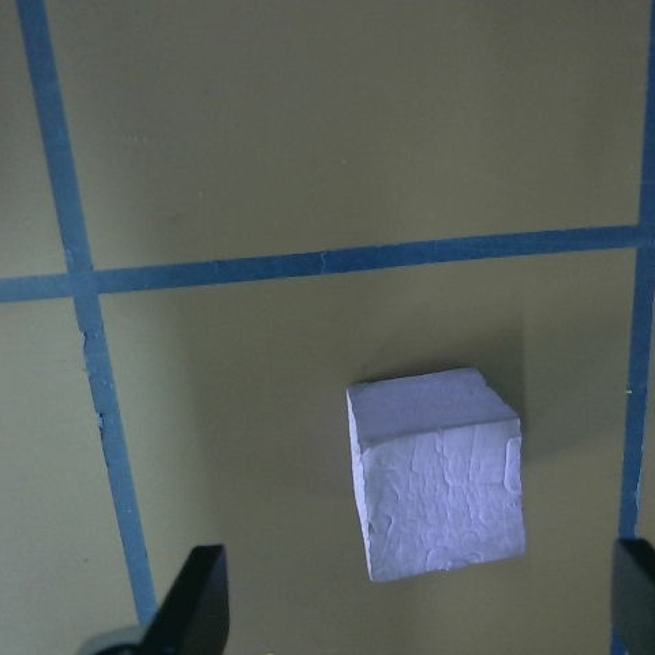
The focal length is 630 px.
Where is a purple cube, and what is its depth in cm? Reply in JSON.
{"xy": [440, 472], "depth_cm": 23.1}
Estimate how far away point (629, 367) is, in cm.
29.2
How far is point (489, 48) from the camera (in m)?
0.25
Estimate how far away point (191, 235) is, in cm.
25.5
